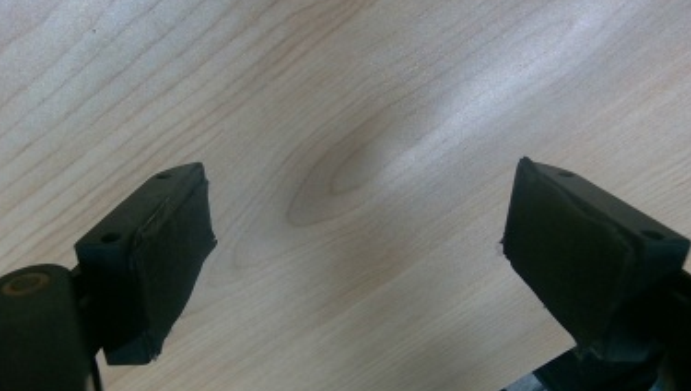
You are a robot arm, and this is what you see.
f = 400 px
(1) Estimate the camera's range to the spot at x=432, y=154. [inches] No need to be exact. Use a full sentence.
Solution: The estimated depth of the spot at x=432, y=154 from the camera is 6 in.
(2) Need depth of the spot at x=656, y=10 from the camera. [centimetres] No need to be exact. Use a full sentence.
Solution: The spot at x=656, y=10 is at a depth of 14 cm.
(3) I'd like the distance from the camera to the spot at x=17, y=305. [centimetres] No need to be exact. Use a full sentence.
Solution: From where the picture was taken, the spot at x=17, y=305 is about 6 cm away.
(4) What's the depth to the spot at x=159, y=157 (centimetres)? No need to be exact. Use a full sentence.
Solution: The spot at x=159, y=157 is at a depth of 15 cm.
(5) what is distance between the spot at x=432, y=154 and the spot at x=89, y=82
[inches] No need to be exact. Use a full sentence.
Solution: The straight-line distance between the spot at x=432, y=154 and the spot at x=89, y=82 is 5 in.
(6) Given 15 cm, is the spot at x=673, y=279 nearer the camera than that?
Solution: yep
